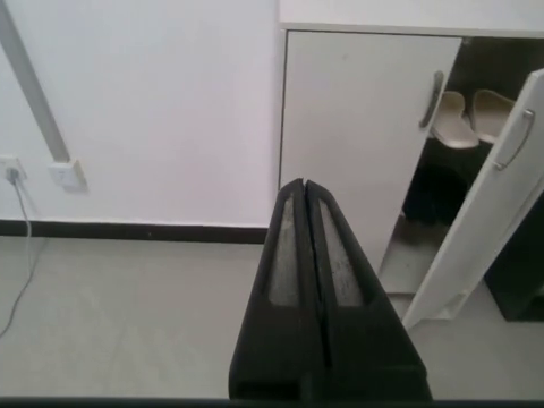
> How far back from the lens is the point at (404, 105)?
56.3 cm.
> How far back from the lens is the point at (177, 197)?
105.1 cm.
> How far back from the lens is the point at (176, 288)?
104.6 cm.
